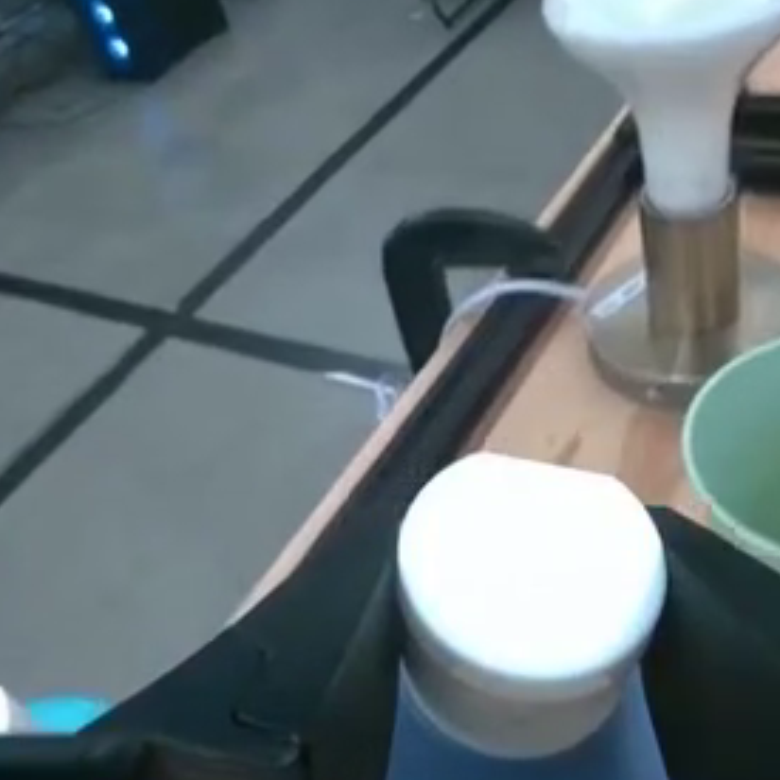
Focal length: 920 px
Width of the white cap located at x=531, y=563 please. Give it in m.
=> 0.024 metres
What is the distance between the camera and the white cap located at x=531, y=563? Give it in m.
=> 0.089 metres
